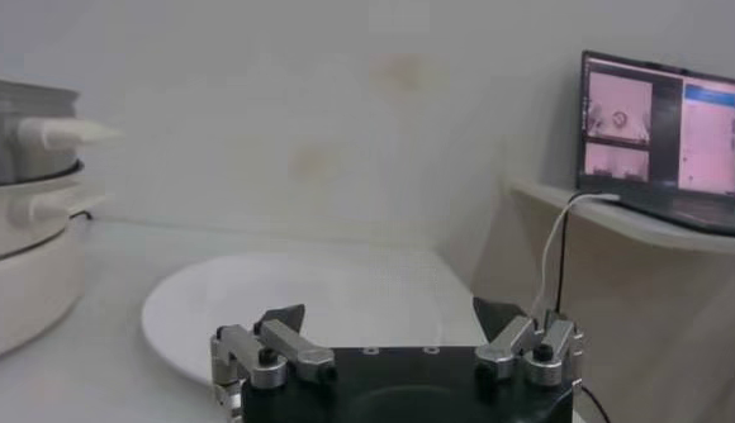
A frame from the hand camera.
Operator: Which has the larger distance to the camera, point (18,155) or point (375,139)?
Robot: Point (375,139)
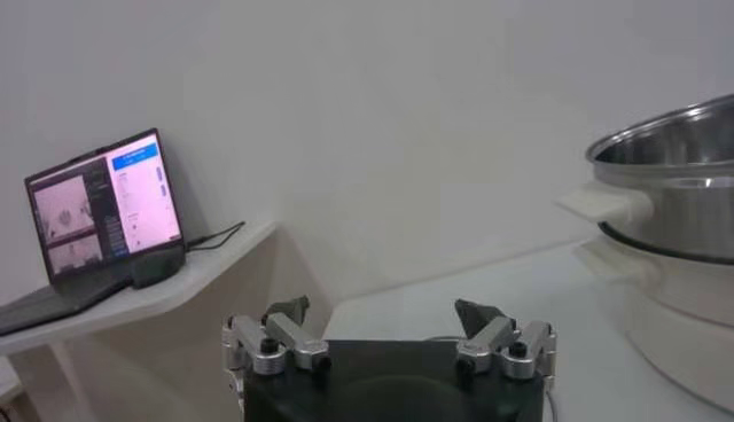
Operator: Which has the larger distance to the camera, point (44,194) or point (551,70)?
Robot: Point (44,194)
